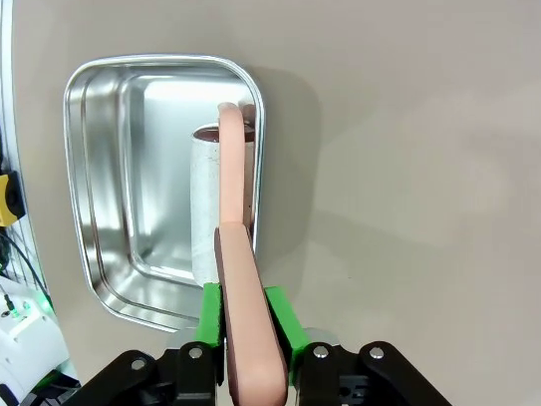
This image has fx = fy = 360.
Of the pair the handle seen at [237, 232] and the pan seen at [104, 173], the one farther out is the pan.
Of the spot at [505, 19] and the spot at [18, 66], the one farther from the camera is the spot at [18, 66].
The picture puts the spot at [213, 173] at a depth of 20.2 cm.
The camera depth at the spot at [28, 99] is 26.3 cm.
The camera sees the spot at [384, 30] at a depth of 19.8 cm.
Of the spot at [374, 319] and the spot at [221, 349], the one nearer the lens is the spot at [221, 349].
